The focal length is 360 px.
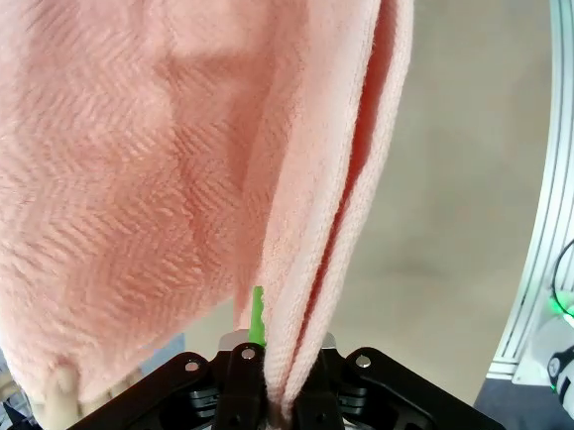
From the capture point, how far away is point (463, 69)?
463 millimetres

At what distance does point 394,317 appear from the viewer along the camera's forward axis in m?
0.570

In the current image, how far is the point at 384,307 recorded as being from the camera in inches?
22.46

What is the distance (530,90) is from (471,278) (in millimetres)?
313

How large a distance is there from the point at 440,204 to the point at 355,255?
15.7cm

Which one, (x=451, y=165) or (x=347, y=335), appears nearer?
(x=451, y=165)

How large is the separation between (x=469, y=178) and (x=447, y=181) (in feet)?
0.115

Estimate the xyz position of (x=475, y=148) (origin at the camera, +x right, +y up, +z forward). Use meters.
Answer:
(0.283, 0.099, 0.483)

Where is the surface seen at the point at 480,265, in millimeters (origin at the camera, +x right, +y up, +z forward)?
(308, -80, 514)

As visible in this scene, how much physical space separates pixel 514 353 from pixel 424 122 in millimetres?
563

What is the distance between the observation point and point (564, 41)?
0.501 metres

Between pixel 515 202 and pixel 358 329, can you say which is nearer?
pixel 515 202

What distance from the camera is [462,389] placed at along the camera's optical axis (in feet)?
1.837

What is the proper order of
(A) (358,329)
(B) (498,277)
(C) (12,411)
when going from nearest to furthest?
(B) (498,277) < (A) (358,329) < (C) (12,411)

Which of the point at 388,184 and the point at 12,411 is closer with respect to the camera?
the point at 388,184

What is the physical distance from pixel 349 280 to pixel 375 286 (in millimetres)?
44

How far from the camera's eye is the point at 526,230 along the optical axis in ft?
1.578

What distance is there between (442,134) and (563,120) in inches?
12.67

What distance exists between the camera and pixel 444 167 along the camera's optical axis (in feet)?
1.648

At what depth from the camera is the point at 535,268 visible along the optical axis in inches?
24.06

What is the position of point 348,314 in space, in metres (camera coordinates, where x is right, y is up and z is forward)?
(0.105, -0.169, 0.590)

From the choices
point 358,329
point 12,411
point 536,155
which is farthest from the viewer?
point 12,411

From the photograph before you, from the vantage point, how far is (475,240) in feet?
1.670
